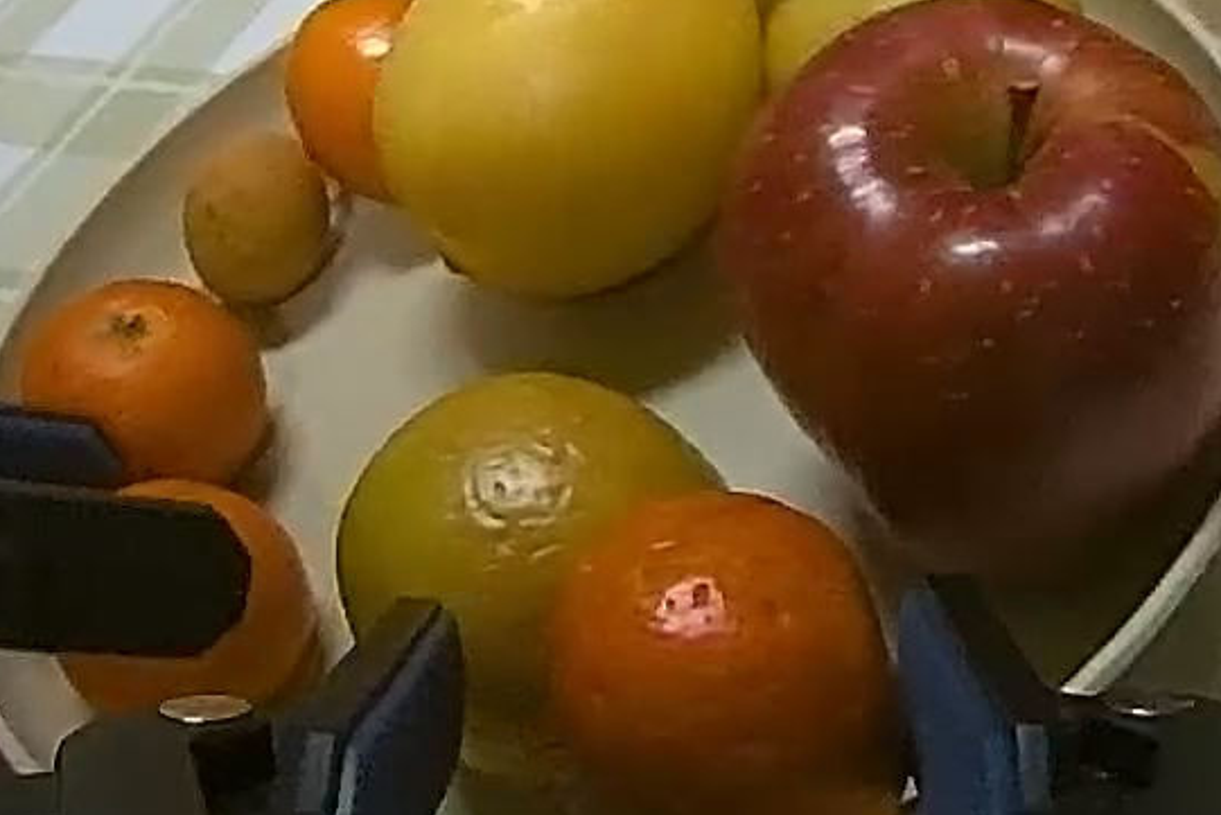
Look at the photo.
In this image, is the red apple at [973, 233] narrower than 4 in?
Yes
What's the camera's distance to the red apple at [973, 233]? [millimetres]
172 mm.
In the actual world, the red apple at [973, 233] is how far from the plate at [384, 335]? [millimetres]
It's about 125 mm.
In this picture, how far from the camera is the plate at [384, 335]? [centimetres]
I'd estimate 27 cm.
